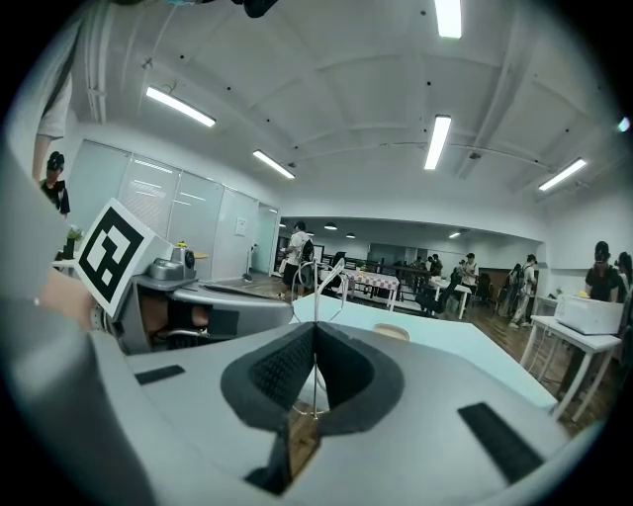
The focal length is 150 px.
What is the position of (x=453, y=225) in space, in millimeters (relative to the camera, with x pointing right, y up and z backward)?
(3188, 576, -2710)

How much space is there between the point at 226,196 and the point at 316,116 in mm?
2660

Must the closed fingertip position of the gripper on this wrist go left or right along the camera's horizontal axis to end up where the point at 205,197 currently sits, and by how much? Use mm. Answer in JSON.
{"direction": "left", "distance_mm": 2402}

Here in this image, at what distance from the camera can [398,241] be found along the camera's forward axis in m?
5.099

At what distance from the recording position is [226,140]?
9.153 ft

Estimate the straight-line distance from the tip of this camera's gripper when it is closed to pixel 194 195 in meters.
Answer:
3.681

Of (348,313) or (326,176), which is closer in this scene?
(348,313)

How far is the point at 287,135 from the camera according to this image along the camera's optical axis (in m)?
2.916

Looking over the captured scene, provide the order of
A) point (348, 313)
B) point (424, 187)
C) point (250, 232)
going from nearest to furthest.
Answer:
point (348, 313) → point (424, 187) → point (250, 232)

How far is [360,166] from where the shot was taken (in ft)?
12.138

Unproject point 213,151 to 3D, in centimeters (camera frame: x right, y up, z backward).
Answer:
(-232.0, 224.4, -261.7)

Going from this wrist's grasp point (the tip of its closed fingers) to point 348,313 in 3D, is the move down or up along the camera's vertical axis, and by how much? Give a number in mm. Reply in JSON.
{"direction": "down", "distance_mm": 318}

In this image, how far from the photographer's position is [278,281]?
168.01 inches

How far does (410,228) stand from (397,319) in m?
5.201

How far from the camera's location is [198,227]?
2695 mm

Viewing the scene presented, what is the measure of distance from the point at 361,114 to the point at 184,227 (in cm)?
404.1

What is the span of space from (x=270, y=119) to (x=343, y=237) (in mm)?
4777

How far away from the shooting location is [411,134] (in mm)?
2180

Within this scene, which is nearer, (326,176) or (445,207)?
(445,207)

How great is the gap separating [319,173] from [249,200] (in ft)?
7.320

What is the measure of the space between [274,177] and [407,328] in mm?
4927

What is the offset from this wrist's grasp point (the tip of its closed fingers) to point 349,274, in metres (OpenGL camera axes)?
(0.636, -0.386, -2.606)

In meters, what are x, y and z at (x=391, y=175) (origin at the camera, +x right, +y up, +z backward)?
(1.938, 1.937, -3.366)

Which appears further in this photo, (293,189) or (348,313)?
(293,189)

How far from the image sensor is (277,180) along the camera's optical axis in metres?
4.498

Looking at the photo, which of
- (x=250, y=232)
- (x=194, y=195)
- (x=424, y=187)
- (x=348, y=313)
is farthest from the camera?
(x=250, y=232)

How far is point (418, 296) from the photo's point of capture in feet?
8.177
